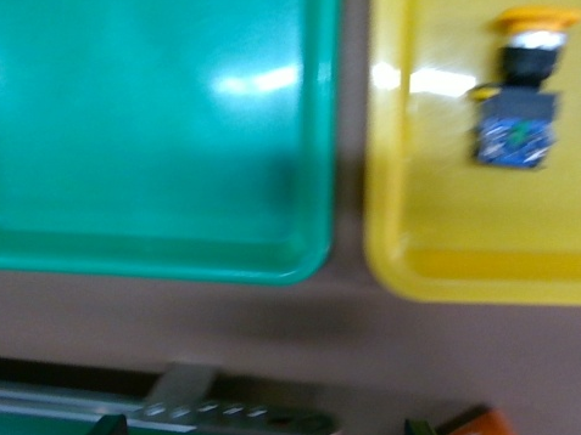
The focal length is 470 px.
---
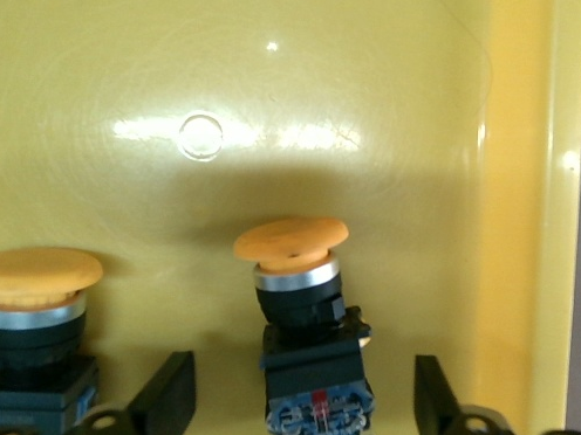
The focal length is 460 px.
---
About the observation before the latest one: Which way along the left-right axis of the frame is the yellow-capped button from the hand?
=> Right.
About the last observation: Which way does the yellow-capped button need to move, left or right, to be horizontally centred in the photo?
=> Right.
